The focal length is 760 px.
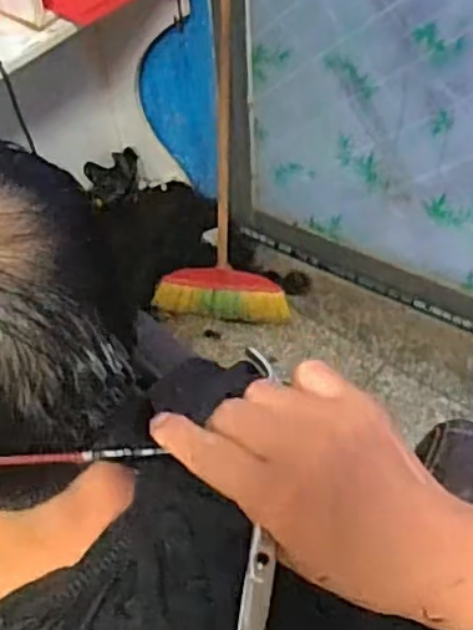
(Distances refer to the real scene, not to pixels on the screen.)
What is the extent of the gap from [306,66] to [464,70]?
1.057ft

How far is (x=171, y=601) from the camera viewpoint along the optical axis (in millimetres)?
419

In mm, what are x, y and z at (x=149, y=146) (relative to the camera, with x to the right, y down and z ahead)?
(-226, -438, 1938)

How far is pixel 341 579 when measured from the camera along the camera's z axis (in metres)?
0.308

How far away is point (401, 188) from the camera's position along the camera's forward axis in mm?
1622

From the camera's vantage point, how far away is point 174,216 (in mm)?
1986

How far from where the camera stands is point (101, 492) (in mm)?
414

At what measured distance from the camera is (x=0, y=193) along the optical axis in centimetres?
34.3

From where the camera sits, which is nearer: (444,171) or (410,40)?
(410,40)

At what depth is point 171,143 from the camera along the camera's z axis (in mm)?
1874

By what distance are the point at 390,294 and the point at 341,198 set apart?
273 mm

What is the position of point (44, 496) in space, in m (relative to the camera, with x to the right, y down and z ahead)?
(-0.098, 0.092, 0.382)

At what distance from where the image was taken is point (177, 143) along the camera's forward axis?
1862mm

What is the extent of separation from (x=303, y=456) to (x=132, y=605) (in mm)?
168

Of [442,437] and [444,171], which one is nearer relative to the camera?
[442,437]

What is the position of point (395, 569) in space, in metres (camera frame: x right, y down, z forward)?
(0.061, 0.099, 0.305)

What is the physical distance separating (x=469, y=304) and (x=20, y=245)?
1522mm

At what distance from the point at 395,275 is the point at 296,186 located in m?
0.314

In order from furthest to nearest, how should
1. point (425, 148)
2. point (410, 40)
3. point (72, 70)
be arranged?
1. point (72, 70)
2. point (425, 148)
3. point (410, 40)

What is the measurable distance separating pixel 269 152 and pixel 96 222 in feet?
1.621

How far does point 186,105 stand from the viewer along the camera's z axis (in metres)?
1.751

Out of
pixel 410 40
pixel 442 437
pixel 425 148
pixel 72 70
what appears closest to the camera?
pixel 442 437
